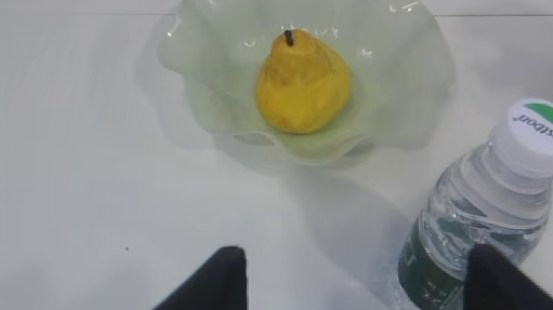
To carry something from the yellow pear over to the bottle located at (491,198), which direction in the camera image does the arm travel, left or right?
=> right
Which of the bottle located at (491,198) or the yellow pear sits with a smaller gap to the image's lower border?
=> the bottle
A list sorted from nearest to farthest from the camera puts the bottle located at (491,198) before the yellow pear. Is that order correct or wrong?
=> correct
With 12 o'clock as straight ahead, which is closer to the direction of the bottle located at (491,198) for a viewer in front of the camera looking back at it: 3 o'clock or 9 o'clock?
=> 9 o'clock
